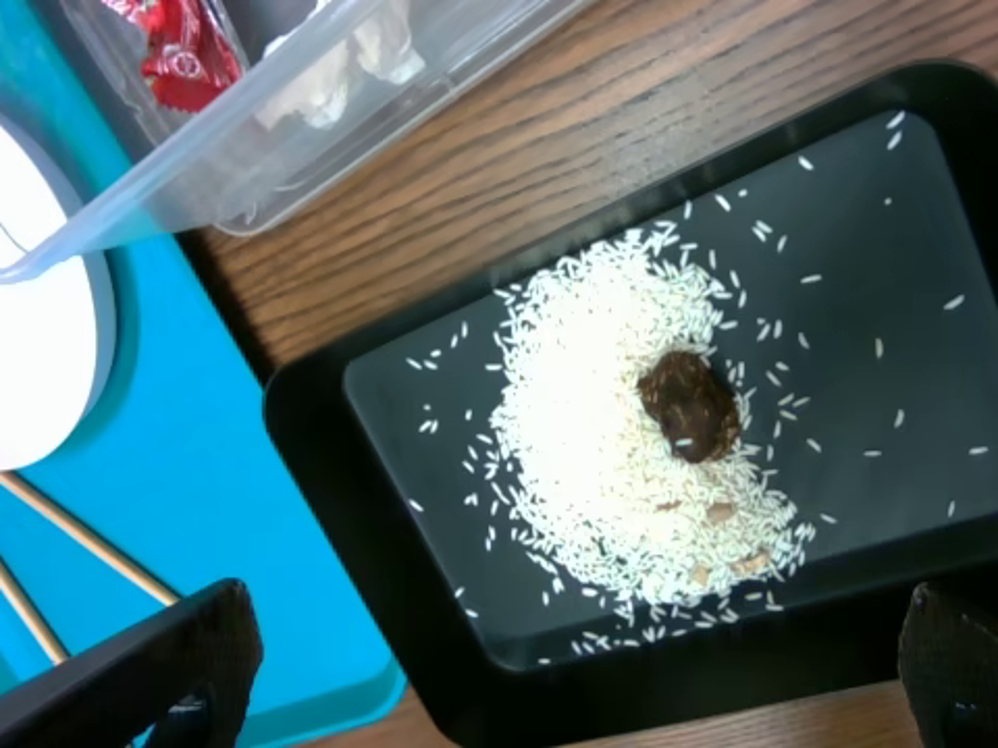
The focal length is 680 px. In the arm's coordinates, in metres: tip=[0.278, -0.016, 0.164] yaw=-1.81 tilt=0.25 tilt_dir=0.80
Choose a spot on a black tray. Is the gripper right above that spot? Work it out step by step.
Black tray: pixel (917, 221)
Spot straight below the gripper: (677, 335)
Error right in the picture ~ 0.077 m
Error up in the picture ~ 0.043 m
Picture right, in the arm's axes = (cos(yaw), sin(yaw)) = (cos(-1.81), sin(-1.81)) = (-0.237, -0.972)
Picture up, in the arm's axes = (-sin(yaw), cos(yaw)) = (0.972, -0.237)
Move = error right * picture right + error up * picture up = 0.077 * (-0.237, -0.972) + 0.043 * (0.972, -0.237) = (0.024, -0.085) m
Goal = tip + move = (0.278, -0.016) + (0.024, -0.085) = (0.302, -0.101) m
Distance to move = sqrt(0.024**2 + (-0.085)**2) = 0.088 m
Lined up (within 0.02 m)? 0.088 >= 0.02, so no
